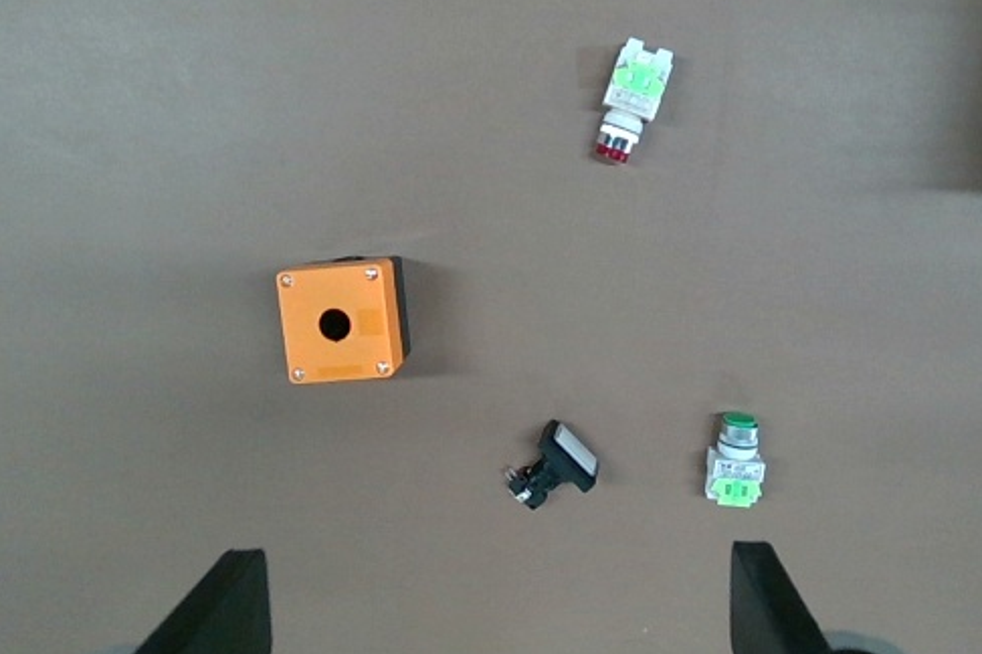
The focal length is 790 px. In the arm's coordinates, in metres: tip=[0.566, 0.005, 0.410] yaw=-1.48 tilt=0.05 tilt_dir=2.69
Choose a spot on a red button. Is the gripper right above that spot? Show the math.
Red button: pixel (629, 97)
Spot straight below the gripper: (555, 277)
Gap right in the picture ~ 0.054 m
Gap up in the picture ~ 0.127 m
Picture right, in the arm's axes = (cos(yaw), sin(yaw)) = (cos(-1.48), sin(-1.48)) = (0.091, -0.996)
Picture up, in the arm's axes = (-sin(yaw), cos(yaw)) = (0.996, 0.091)
Move = gap right * picture right + gap up * picture up = 0.054 * (0.091, -0.996) + 0.127 * (0.996, 0.091) = (0.131, -0.042) m
New position = tip + move = (0.566, 0.005) + (0.131, -0.042) = (0.697, -0.037) m
Length of the move = sqrt(0.131**2 + (-0.042)**2) = 0.138 m
Lined up (within 0.02 m)? 0.138 >= 0.02, so no
